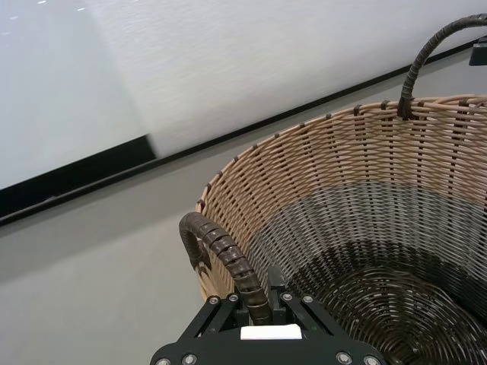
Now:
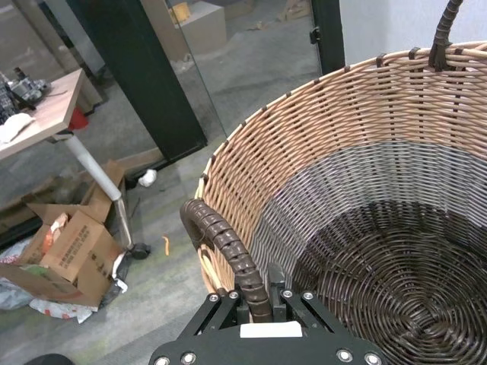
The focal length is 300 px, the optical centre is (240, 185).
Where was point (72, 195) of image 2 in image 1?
hidden
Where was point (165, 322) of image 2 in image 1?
out of view
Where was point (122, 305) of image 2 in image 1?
out of view
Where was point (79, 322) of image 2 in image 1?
out of view
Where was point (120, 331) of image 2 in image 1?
out of view
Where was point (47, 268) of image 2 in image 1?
out of view
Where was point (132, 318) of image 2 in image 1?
out of view
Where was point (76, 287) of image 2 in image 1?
out of view
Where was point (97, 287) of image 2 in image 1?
out of view
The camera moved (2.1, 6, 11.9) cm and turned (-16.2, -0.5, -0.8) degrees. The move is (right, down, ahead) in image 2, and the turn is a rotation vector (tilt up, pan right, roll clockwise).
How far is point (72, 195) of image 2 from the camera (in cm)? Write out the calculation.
In image 1: hidden, so can't triangulate
Depth ≈ 189.8 cm
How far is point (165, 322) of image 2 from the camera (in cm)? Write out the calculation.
In image 1: out of view, so can't triangulate
Depth ≈ 118.5 cm
